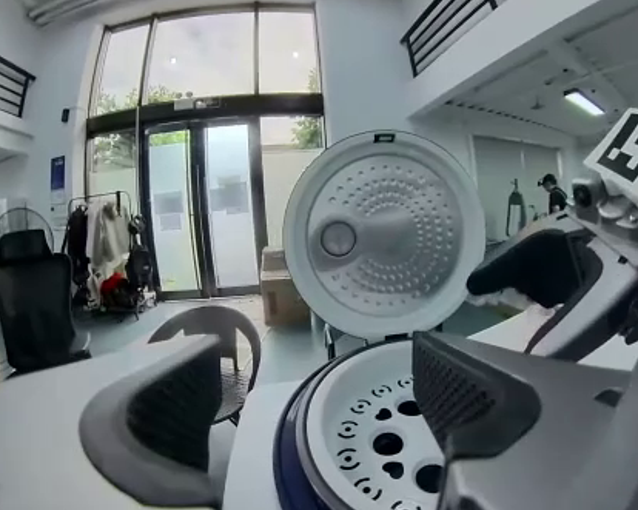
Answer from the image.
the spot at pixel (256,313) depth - 9.6 ft
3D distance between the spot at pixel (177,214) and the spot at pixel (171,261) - 2.4 ft
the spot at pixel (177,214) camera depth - 10.4 ft
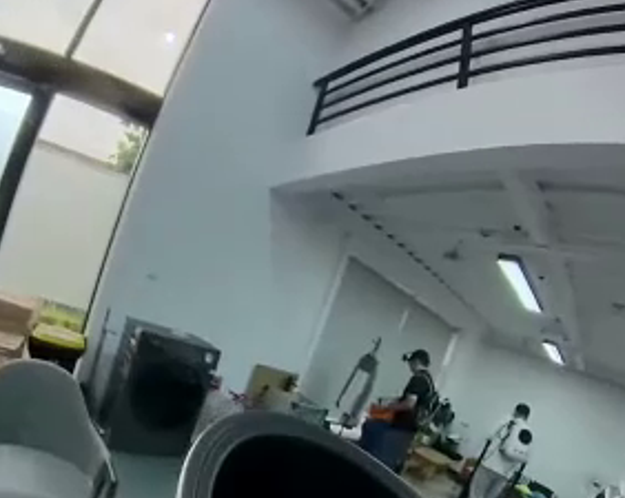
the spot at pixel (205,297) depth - 10.5 ft
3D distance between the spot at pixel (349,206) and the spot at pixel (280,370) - 7.0 ft
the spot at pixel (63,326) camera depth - 8.3 ft
